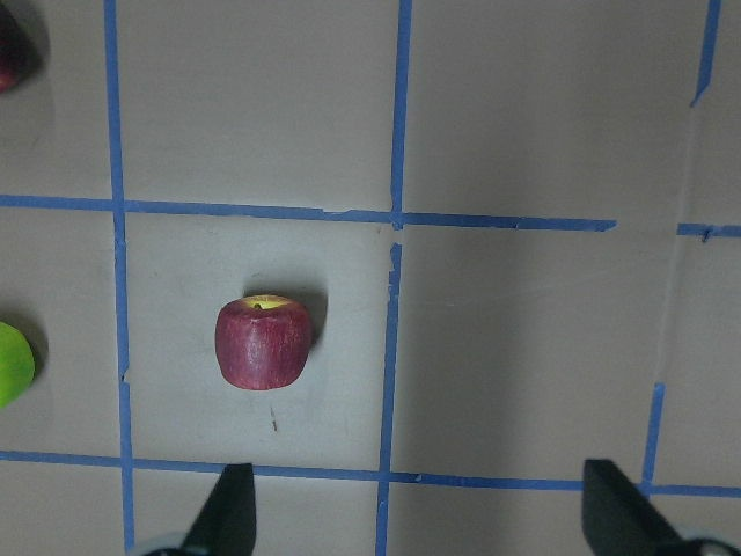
the maroon apple at (263, 330) est. width - 2.9 inches.
the maroon apple at (263, 330) to the green apple at (16, 358) straight line - 9.0 inches.
the green apple at (16, 358) camera range - 17.9 inches.
